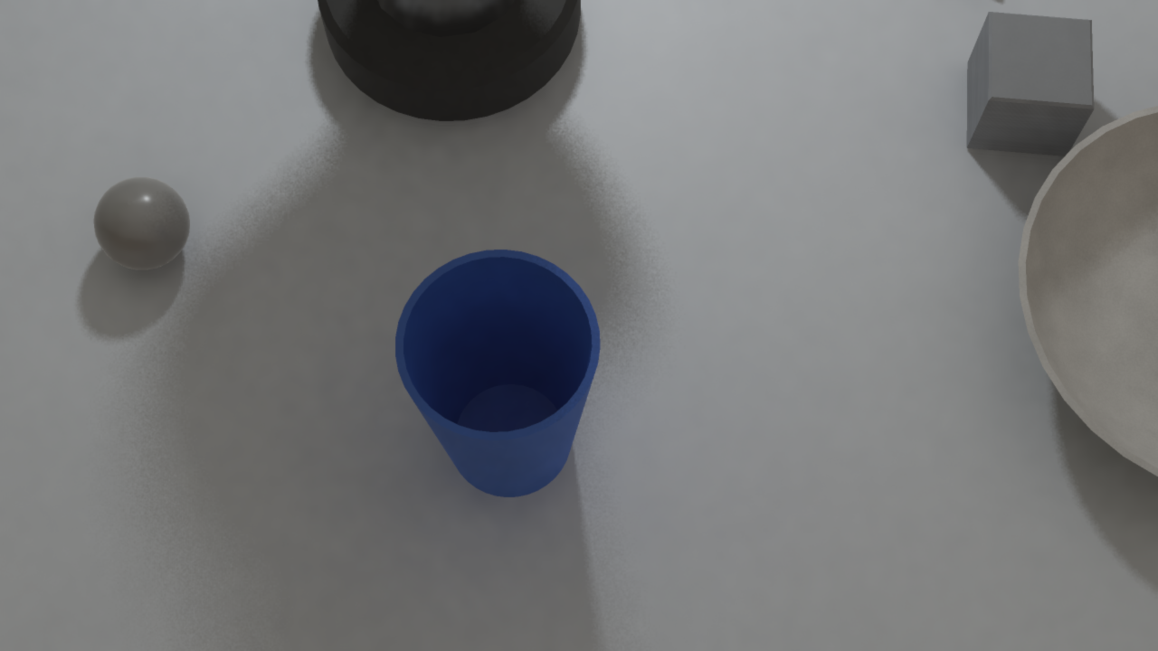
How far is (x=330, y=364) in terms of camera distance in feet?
2.257

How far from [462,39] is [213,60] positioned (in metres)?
0.123

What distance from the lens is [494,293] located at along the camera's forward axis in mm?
611

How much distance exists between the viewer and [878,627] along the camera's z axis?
64.5cm

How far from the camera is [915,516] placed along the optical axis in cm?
66.2

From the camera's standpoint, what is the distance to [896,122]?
2.401 ft

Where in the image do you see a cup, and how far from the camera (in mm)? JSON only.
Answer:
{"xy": [500, 365], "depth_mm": 664}

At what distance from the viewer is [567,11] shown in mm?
716

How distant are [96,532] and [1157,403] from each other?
44.2cm

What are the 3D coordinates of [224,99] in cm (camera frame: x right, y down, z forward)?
(-16.1, -10.3, 73.7)

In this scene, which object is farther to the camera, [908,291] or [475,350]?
[908,291]

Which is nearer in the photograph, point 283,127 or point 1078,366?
point 1078,366

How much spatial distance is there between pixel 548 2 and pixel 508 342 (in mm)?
165

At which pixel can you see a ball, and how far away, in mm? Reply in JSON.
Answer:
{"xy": [141, 223], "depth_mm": 672}

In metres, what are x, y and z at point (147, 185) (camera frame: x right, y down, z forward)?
(-0.181, -0.059, 0.679)

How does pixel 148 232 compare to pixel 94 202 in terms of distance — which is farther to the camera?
pixel 94 202

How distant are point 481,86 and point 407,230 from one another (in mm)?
71

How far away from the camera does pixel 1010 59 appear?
69.3 centimetres

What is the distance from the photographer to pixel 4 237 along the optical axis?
0.711 metres
